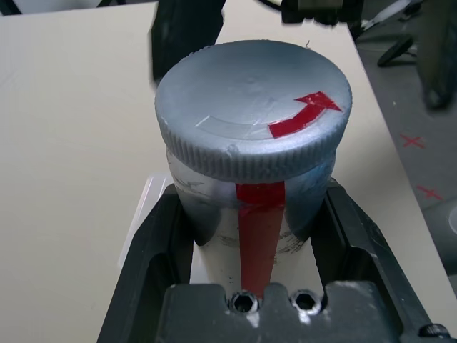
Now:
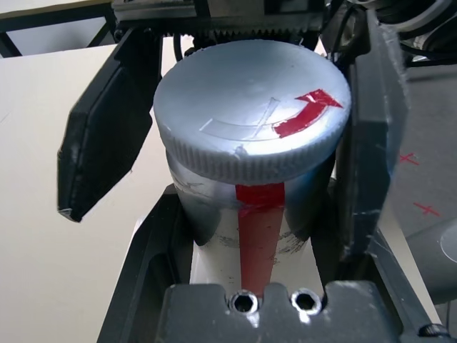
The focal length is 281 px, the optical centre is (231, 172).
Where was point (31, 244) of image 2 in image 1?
[38, 200]
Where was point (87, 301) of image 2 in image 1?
[95, 257]
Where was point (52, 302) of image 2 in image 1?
[61, 256]
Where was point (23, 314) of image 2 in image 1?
[33, 266]
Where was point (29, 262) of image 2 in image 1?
[37, 217]
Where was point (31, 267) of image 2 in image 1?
[39, 222]
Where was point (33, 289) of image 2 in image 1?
[41, 243]
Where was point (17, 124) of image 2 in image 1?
[21, 82]
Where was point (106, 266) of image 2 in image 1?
[114, 225]
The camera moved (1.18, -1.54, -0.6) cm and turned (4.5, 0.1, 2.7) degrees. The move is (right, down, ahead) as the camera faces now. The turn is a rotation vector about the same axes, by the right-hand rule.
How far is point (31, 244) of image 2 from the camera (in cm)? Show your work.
Same point in image 1: (38, 200)
Lens distortion: too large to triangulate
Depth ≈ 31.0 cm
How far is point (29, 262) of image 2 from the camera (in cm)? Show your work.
Same point in image 1: (37, 217)
Lens distortion: small
With the camera's turn undone = (37, 217) rotated by (-4.5, -0.1, -2.7) degrees = (36, 249)
Shift in y = 249 − 262 = -13 px
Pixels from centre = 249 − 172 = 77 px
Depth = (focal length × move down − pixels from centre × move ahead) ÷ shift = (281 × (-1.54) − 77 × (-0.6)) ÷ (-13) = (-432.74 − (-46.2)) ÷ (-13) = -386.54 ÷ (-13) = 29.7 cm
